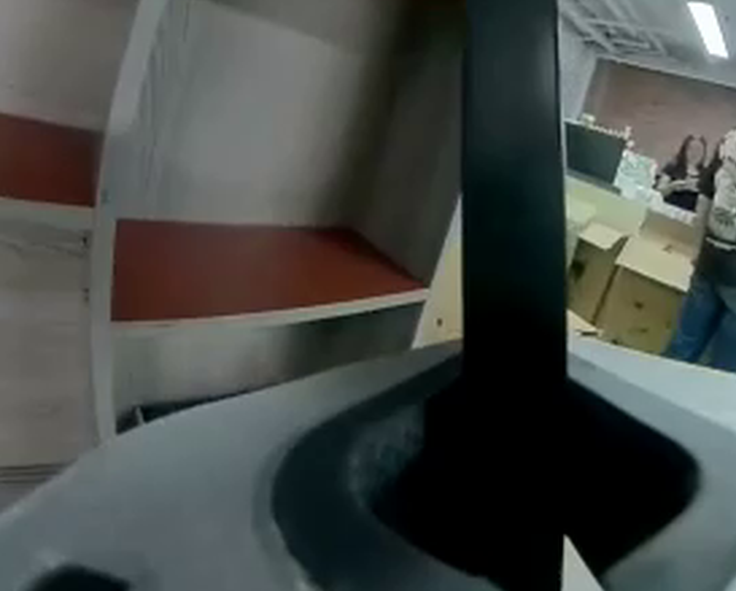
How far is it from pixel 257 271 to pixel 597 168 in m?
2.342

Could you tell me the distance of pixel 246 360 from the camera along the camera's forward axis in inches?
19.42

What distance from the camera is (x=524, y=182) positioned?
0.062 meters

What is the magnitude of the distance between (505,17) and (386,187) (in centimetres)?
35.8

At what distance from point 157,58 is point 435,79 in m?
0.234

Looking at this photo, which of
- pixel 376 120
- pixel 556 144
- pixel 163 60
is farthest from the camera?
pixel 376 120

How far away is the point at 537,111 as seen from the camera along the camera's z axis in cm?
5.8

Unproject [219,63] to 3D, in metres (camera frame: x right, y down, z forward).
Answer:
(-0.127, -0.168, 0.294)

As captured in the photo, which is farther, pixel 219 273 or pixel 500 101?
pixel 219 273

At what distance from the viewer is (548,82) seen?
0.056m

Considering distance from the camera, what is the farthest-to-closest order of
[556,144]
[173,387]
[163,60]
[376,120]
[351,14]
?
1. [173,387]
2. [376,120]
3. [351,14]
4. [163,60]
5. [556,144]

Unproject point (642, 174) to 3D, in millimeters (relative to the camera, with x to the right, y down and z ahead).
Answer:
(2018, -797, 2475)

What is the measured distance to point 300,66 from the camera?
1.071ft

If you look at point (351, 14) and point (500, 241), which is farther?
point (351, 14)

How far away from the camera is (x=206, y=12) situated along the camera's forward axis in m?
0.264

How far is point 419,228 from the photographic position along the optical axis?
379 millimetres

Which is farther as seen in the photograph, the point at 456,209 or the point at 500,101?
the point at 456,209

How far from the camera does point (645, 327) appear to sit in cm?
173.9

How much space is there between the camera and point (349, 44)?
0.335 m

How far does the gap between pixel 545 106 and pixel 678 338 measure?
1.710 meters

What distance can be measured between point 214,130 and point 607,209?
2119 millimetres

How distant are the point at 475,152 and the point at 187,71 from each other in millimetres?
307

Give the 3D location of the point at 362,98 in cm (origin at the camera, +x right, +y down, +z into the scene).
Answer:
(-1.4, -18.8, 37.6)
